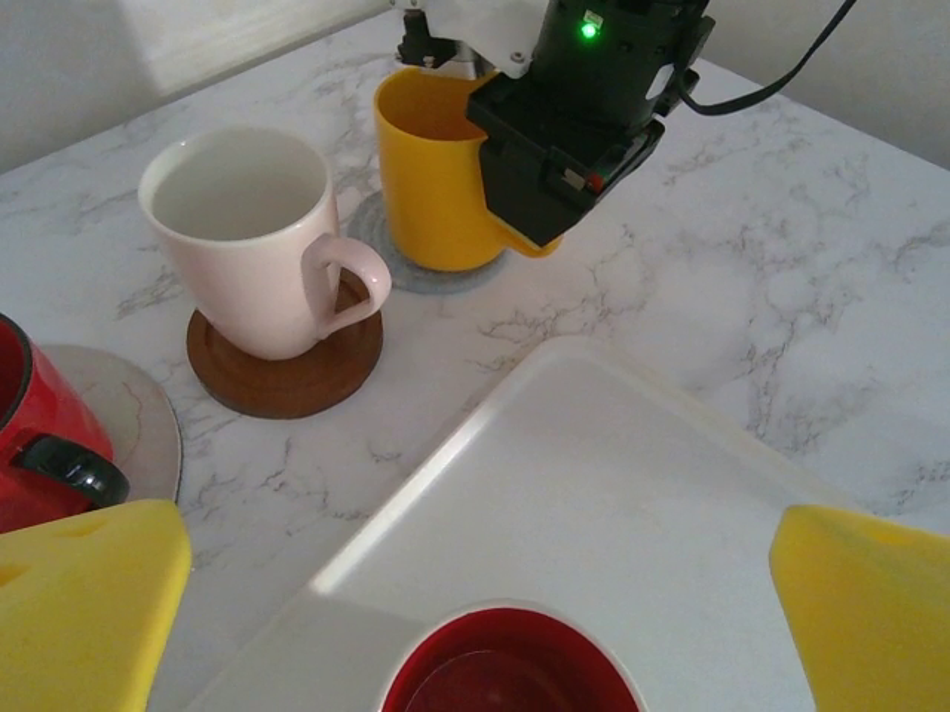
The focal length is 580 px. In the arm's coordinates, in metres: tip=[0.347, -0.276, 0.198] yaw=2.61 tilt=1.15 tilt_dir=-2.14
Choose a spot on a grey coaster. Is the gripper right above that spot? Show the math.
Grey coaster: pixel (408, 275)
Spot straight below the gripper: (445, 679)
Offset right in the picture ≈ -0.033 m
Offset up in the picture ≈ 0.228 m
Picture right, in the arm's axes = (cos(yaw), sin(yaw)) = (cos(2.61), sin(2.61)) = (-0.862, 0.507)
Picture up, in the arm's axes = (-sin(yaw), cos(yaw)) = (-0.507, -0.862)
Move = offset right × picture right + offset up × picture up = -0.033 × (-0.862, 0.507) + 0.228 × (-0.507, -0.862) = (-0.087, -0.213) m
New position = tip + move = (0.347, -0.276) + (-0.087, -0.213) = (0.260, -0.489) m
Distance to move = √((-0.087)² + (-0.213)²) = 0.230 m
Lined up (within 0.02 m)? 0.230 ≥ 0.02, so no
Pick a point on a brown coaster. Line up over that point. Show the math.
Brown coaster: pixel (282, 378)
Spot straight below the gripper: (445, 679)
Offset right in the picture ≈ -0.094 m
Offset up in the picture ≈ 0.142 m
Picture right, in the arm's axes = (cos(yaw), sin(yaw)) = (cos(2.61), sin(2.61)) = (-0.862, 0.507)
Picture up, in the arm's axes = (-sin(yaw), cos(yaw)) = (-0.507, -0.862)
Move = offset right × picture right + offset up × picture up = -0.094 × (-0.862, 0.507) + 0.142 × (-0.507, -0.862) = (0.009, -0.170) m
New position = tip + move = (0.347, -0.276) + (0.009, -0.170) = (0.356, -0.446) m
Distance to move = √(0.009² + (-0.170)²) = 0.170 m
Lined up before the move (within 0.02 m)? 0.170 ≥ 0.02, so no
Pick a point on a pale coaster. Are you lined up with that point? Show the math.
Pale coaster: pixel (141, 416)
Spot straight below the gripper: (445, 679)
Offset right in the picture ≈ -0.164 m
Offset up in the picture ≈ 0.118 m
Picture right, in the arm's axes = (cos(yaw), sin(yaw)) = (cos(2.61), sin(2.61)) = (-0.862, 0.507)
Picture up, in the arm's axes = (-sin(yaw), cos(yaw)) = (-0.507, -0.862)
Move = offset right × picture right + offset up × picture up = -0.164 × (-0.862, 0.507) + 0.118 × (-0.507, -0.862) = (0.082, -0.185) m
New position = tip + move = (0.347, -0.276) + (0.082, -0.185) = (0.429, -0.461) m
Distance to move = √(0.082² + (-0.185)²) = 0.202 m
Lined up (within 0.02 m)? 0.202 ≥ 0.02, so no
